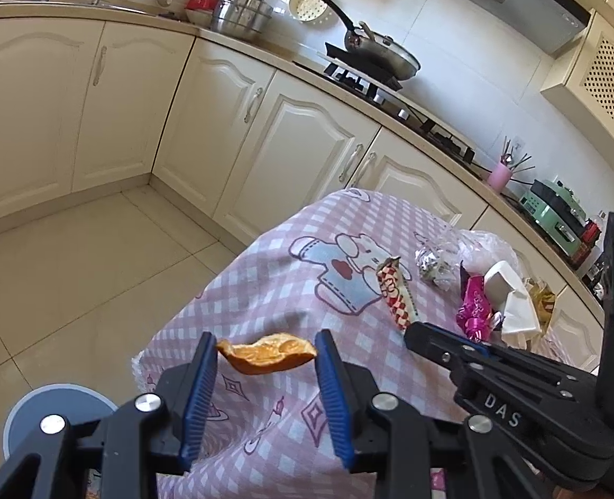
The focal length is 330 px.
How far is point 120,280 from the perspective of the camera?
0.964 m

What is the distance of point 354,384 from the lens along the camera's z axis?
94mm

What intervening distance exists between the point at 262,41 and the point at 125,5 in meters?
0.755

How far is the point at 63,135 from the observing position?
0.820 metres

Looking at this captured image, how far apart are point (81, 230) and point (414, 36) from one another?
168.7 centimetres

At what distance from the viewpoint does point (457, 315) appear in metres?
0.292

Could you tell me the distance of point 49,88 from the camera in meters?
0.663

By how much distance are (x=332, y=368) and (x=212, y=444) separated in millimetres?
371

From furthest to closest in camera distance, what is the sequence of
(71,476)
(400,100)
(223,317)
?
(400,100) > (223,317) > (71,476)

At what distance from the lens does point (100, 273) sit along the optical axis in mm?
936

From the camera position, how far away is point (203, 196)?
132.1 centimetres

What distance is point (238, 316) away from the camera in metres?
0.283

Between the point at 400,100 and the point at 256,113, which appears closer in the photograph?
the point at 400,100

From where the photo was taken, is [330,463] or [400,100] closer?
[330,463]

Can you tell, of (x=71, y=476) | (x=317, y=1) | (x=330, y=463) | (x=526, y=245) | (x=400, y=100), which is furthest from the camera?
(x=317, y=1)

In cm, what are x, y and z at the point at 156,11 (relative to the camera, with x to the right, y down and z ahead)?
(-73.7, -127.6, 124.4)

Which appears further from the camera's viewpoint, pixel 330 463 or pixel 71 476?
pixel 330 463

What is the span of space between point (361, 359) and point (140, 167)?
1.431 meters

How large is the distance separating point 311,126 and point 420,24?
0.877 meters

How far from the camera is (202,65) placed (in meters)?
1.100

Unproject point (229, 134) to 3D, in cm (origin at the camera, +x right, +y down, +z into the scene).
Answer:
(-28.8, -44.3, 116.8)

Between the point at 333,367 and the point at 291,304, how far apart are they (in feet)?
0.419

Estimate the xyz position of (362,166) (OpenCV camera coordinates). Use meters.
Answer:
(0.182, -0.265, 1.019)
